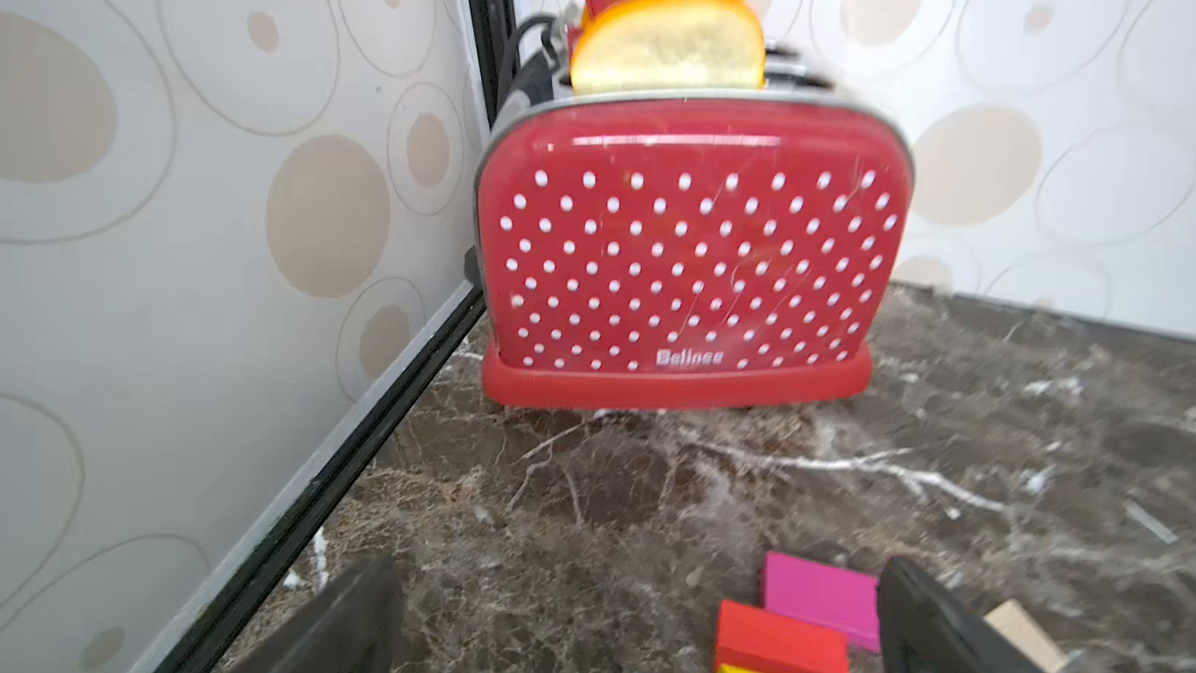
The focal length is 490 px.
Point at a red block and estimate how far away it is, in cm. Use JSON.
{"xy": [766, 643], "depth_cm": 23.0}
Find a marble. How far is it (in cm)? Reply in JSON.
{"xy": [574, 534], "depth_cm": 28.2}
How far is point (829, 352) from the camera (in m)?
0.324
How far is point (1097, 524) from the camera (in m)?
0.293
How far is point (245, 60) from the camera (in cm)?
26.9
